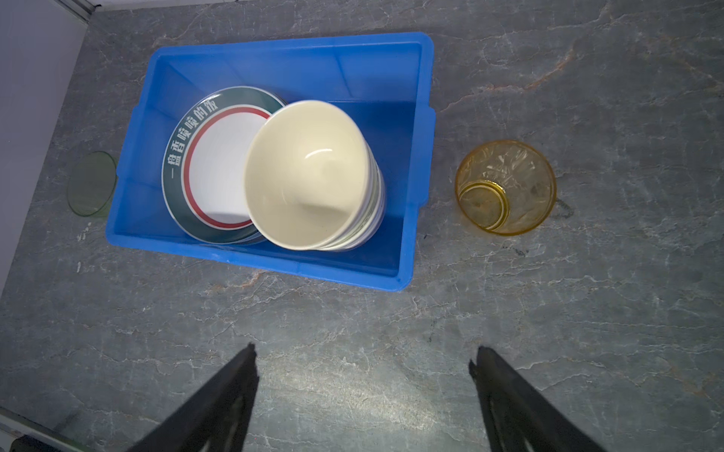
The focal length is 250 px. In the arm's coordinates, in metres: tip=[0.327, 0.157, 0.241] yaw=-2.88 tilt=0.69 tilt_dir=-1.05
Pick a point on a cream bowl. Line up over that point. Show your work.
Cream bowl: pixel (307, 168)
Where the gripper would land: (402, 299)
Error right in the picture ~ -0.081 m
Error up in the picture ~ 0.125 m
Picture right, in the arm's axes = (cos(yaw), sin(yaw)) = (cos(-2.88), sin(-2.88)) = (-0.966, -0.259)
Picture up, in the arm's axes = (-sin(yaw), cos(yaw)) = (0.259, -0.966)
Move = error right * picture right + error up * picture up = -0.081 * (-0.966, -0.259) + 0.125 * (0.259, -0.966) = (0.111, -0.100) m
Target = tip + move = (0.327, 0.157) + (0.111, -0.100) = (0.438, 0.057) m
Distance to move = sqrt(0.111**2 + (-0.100)**2) = 0.149 m
Lined up to begin with (within 0.02 m)? 0.149 >= 0.02, so no
